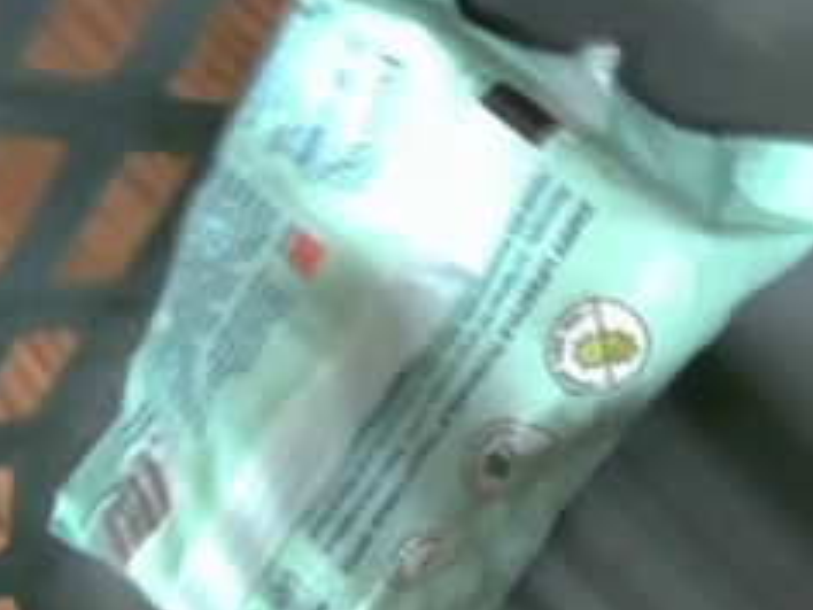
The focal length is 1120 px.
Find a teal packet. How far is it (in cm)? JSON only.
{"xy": [477, 249], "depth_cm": 14.3}
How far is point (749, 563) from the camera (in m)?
0.167
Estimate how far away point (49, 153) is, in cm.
14.7
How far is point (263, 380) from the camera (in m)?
0.157
